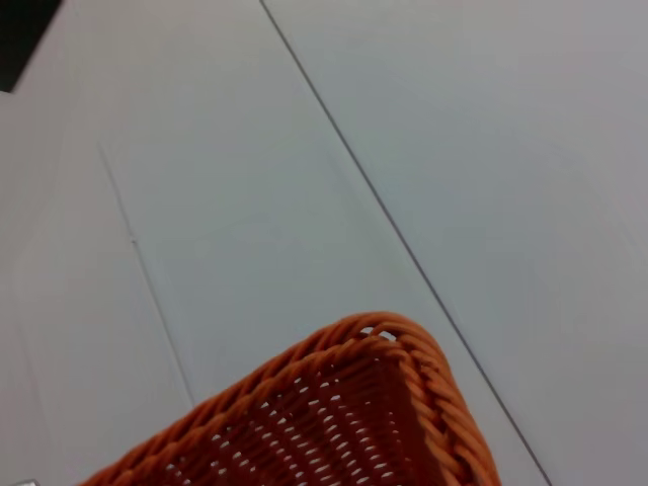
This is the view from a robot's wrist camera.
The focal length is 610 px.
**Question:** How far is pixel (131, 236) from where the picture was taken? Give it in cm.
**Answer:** 94.7 centimetres

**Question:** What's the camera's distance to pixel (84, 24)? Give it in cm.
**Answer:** 110.3 centimetres

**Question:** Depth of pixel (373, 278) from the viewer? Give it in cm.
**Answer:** 65.9 centimetres

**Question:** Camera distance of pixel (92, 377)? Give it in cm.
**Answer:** 96.2 centimetres

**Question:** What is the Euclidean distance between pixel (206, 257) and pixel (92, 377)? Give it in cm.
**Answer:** 30.5 centimetres

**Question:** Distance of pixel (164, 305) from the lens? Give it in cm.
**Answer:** 87.4 centimetres

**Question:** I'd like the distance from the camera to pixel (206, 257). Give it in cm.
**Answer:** 83.2 centimetres

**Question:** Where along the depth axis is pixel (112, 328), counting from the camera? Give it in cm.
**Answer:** 94.4 centimetres

